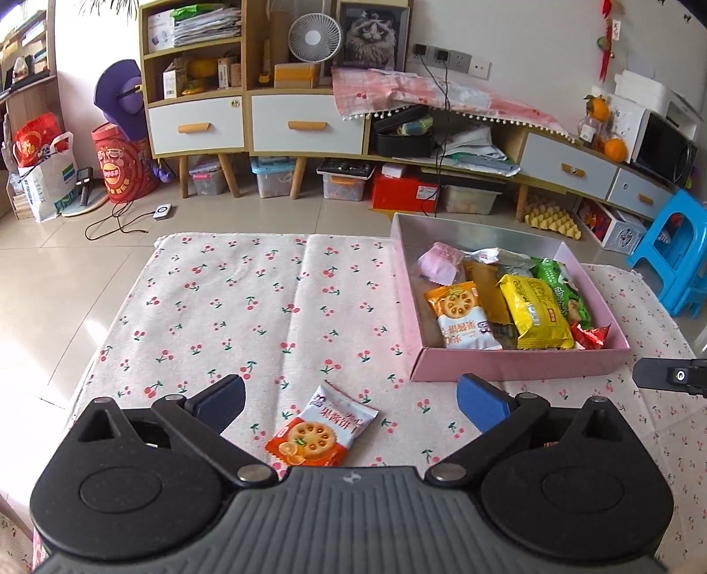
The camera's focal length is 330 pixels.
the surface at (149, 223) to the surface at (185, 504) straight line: 120.5 cm
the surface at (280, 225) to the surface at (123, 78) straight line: 86.2 cm
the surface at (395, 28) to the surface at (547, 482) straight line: 129.4 cm
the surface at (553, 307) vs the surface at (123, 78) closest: the surface at (553, 307)
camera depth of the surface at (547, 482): 5.0 cm
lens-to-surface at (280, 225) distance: 101.3 cm
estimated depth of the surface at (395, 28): 86.2 cm
